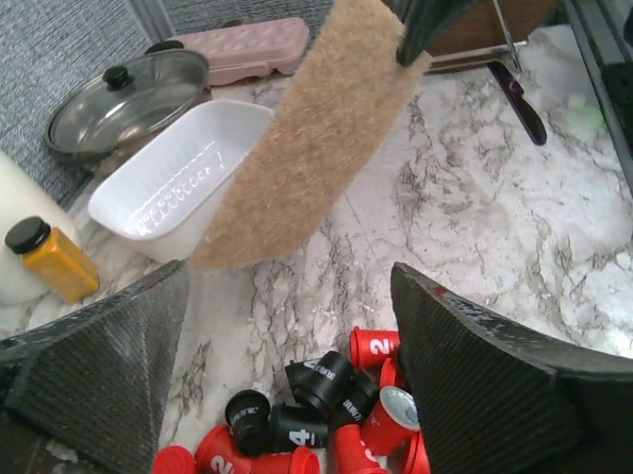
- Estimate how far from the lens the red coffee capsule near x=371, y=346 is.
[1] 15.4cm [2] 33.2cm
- [2]
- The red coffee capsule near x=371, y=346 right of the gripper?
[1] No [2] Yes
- [2]
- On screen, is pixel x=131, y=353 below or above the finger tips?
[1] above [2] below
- [2]
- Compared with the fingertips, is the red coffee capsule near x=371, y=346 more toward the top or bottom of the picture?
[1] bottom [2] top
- [1]
